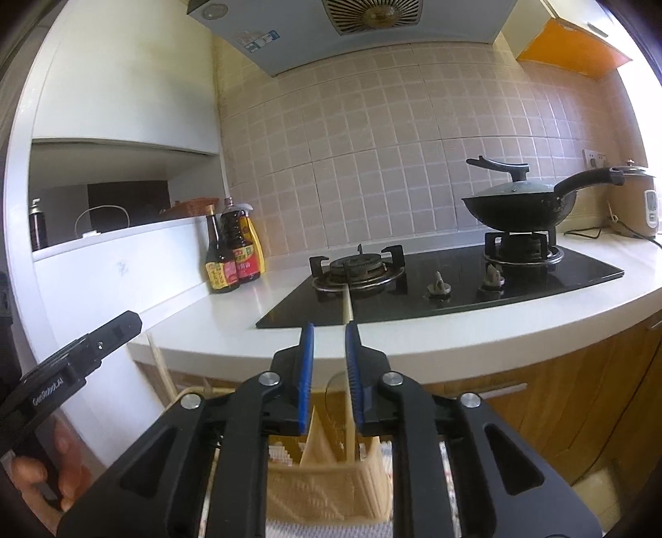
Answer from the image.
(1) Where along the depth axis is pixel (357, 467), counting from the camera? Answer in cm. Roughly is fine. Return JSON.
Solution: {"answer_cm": 11}
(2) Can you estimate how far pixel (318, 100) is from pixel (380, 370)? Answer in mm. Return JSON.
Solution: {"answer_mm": 932}
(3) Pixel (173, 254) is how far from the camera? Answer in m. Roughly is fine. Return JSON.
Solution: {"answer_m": 0.64}
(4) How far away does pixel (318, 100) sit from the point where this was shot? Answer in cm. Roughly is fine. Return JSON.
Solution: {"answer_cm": 76}
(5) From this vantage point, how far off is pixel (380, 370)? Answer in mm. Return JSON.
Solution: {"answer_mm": 86}
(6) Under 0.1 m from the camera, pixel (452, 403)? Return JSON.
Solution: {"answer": true}
